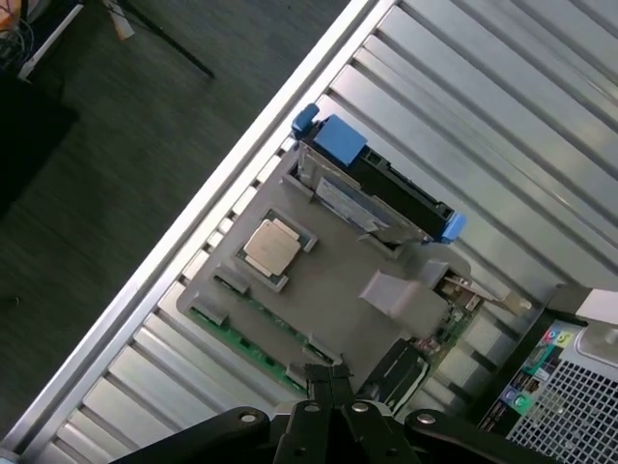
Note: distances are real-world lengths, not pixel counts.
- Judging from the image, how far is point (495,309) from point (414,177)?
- around 15.8 centimeters
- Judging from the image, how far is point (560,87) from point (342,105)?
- around 23.1 centimeters
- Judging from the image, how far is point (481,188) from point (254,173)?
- around 23.2 centimeters
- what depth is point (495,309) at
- around 38.5 centimeters
